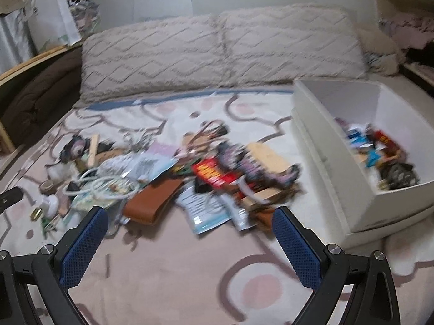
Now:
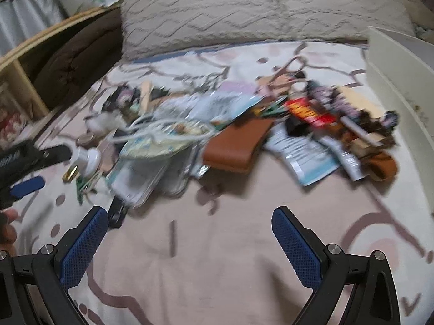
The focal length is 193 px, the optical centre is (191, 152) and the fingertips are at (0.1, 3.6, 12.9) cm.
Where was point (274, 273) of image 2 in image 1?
[171, 292]
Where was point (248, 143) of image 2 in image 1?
[157, 202]
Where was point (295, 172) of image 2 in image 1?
[193, 222]
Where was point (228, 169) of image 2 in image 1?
[140, 222]
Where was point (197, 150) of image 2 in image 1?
[124, 204]
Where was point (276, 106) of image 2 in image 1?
[190, 166]
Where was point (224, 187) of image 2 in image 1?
[142, 232]
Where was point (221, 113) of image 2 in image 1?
[145, 173]
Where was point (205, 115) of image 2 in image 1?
[134, 174]
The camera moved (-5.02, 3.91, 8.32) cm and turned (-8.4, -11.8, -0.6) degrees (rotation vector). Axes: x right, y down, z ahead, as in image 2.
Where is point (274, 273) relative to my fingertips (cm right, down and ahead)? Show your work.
Match in image 1: (171, 292)
Lens distortion: too large to triangulate
Depth by eye ≈ 11.9 cm
Right of the camera ≈ 6.5 cm
Down from the camera ≈ 9.5 cm
From the fingertips = (right, down, depth) − fingertips = (6.5, 9.5, 11.9) − (0.1, 3.6, 12.9) = (6.4, 5.9, -1.0) cm
Would closing now pinch that exact spot? no
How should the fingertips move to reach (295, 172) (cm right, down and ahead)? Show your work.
Match in image 1: (193, 222)
Lens distortion: too large to triangulate
Depth by eye ≈ 17.2 cm
Right of the camera ≈ 10.3 cm
Down from the camera ≈ 2.0 cm
From the fingertips = (right, down, depth) − fingertips = (10.3, 2.0, 17.2) − (0.1, 3.6, 12.9) = (10.2, -1.6, 4.3) cm
Would closing now pinch that exact spot? no
